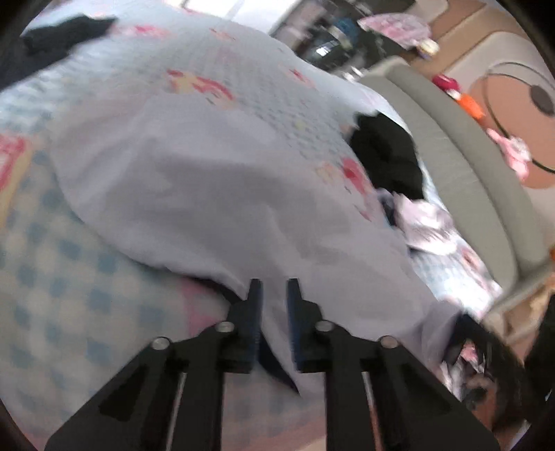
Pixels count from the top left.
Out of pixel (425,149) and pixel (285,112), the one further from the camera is pixel (425,149).
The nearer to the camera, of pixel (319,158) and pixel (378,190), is pixel (319,158).
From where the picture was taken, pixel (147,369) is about 4.8 cm away.
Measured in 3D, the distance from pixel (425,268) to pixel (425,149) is 70.6 cm.
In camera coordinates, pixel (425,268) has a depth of 36.8 cm.
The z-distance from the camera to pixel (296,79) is 62.9 cm.
